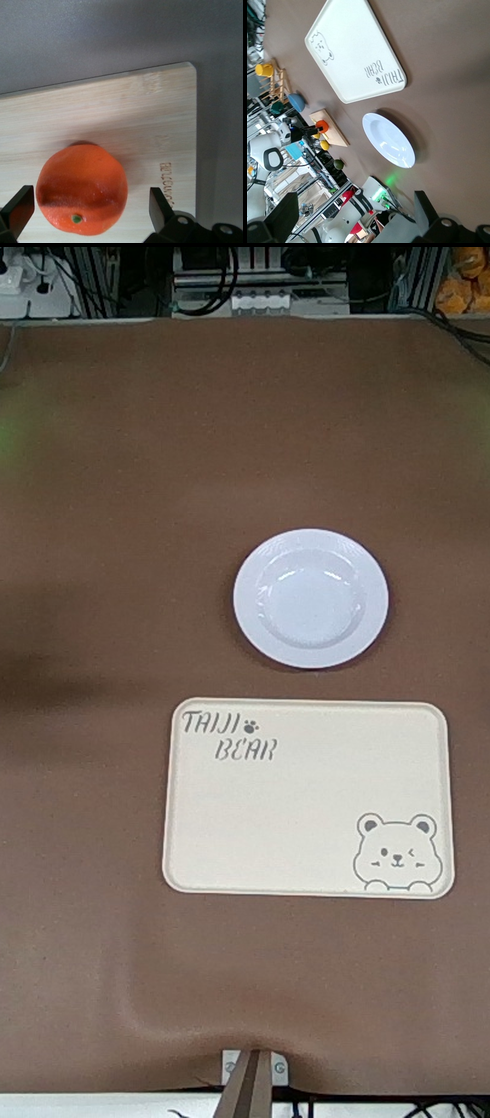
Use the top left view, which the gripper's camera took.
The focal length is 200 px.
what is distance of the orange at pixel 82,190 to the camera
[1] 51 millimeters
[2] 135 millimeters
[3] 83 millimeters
2
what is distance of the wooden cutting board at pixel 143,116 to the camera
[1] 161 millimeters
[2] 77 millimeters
1
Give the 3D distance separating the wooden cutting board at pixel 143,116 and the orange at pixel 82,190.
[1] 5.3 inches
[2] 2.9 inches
2
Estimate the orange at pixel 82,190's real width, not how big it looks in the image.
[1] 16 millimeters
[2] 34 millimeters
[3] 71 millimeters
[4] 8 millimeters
3
